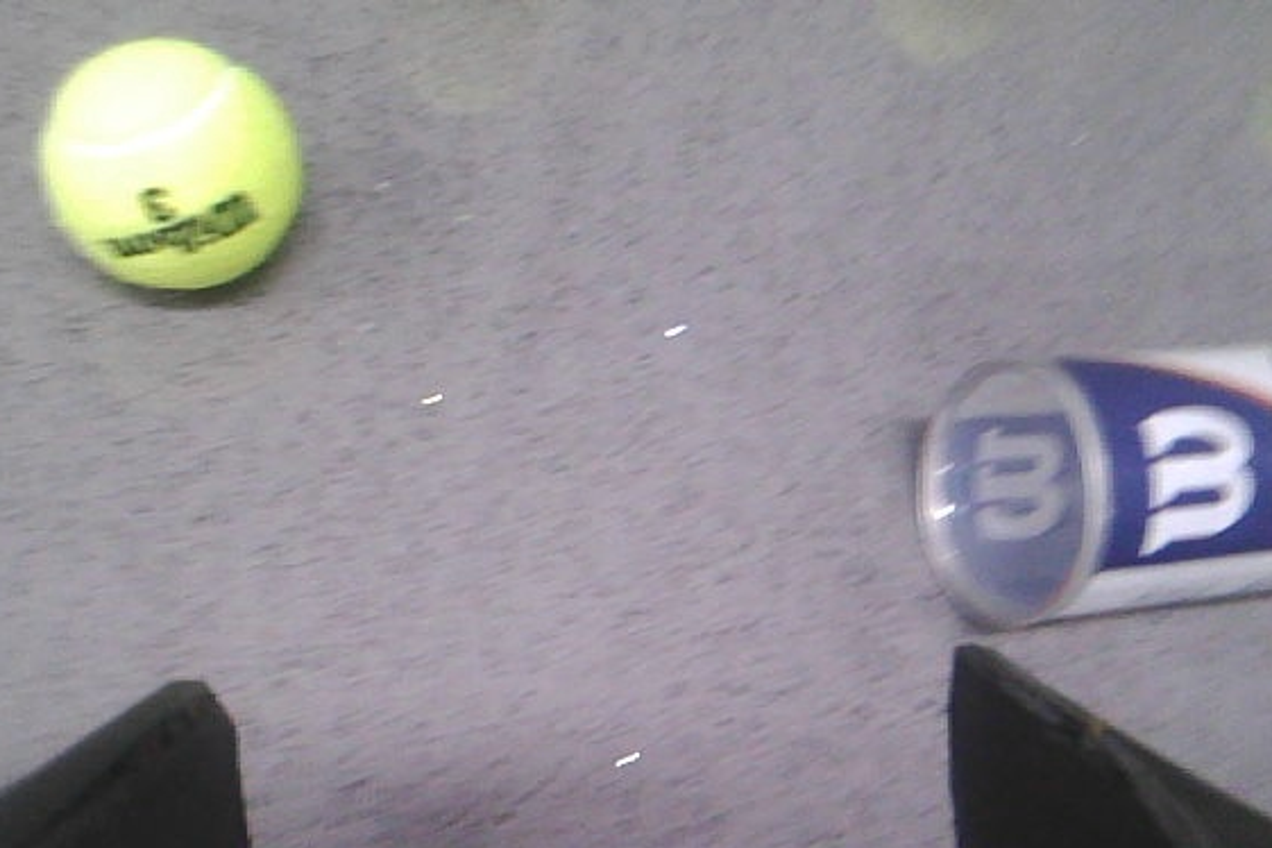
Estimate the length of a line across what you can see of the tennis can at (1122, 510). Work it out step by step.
Real span: about 6.9 cm
Endpoints: (1111, 356), (1129, 607)
Apparent span = sqrt((1129 - 1111)^2 + (607 - 356)^2) = 252 px
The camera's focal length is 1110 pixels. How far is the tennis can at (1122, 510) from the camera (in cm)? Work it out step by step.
Depth = focal length * real span / apparent span = 1110 * 6.9 / 252 = 30.4 cm
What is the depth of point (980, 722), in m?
0.11
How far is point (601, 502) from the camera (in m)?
0.33
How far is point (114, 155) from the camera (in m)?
0.29
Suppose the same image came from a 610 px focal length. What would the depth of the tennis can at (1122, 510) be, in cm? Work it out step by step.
Depth = focal length * real span / apparent span = 610 * 6.9 / 252 = 16.7 cm
